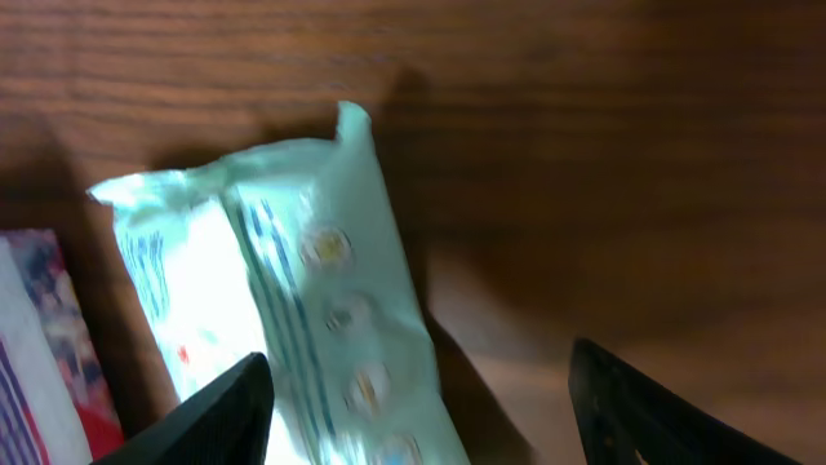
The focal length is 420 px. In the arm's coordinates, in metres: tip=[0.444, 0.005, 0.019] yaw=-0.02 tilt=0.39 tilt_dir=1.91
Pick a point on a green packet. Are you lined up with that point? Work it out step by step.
Green packet: pixel (260, 243)
Going straight down, the gripper lands at: (419, 354)
Gap right in the image ≈ -0.038 m
Gap up in the image ≈ 0.031 m
Image right, in the arm's axes = (cos(yaw), sin(yaw)) = (cos(-0.02), sin(-0.02)) = (1.000, -0.020)
Image up, in the arm's axes = (-sin(yaw), cos(yaw)) = (0.020, 1.000)
Move = gap right × image right + gap up × image up = -0.038 × (1.000, -0.020) + 0.031 × (0.020, 1.000) = (-0.037, 0.032) m
New position = tip + move = (0.444, 0.005) + (-0.037, 0.032) = (0.407, 0.037) m
Distance to move = √((-0.037)² + 0.032²) = 0.049 m
Lined up (within 0.02 m)? 0.049 ≥ 0.02, so no
